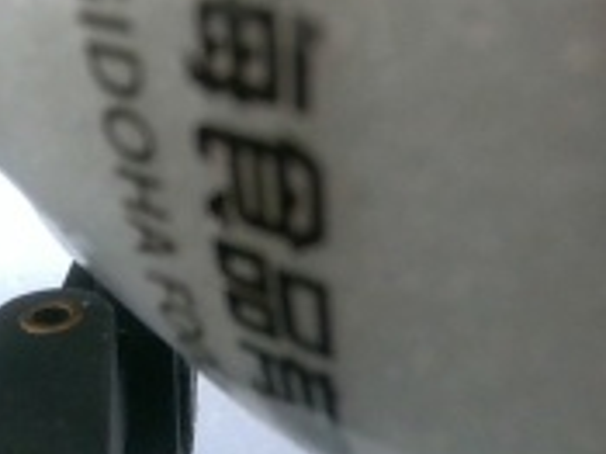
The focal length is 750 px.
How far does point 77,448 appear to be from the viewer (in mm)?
68

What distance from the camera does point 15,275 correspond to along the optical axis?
0.903 feet

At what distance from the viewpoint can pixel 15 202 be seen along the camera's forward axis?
302mm

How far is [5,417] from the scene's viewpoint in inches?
2.77
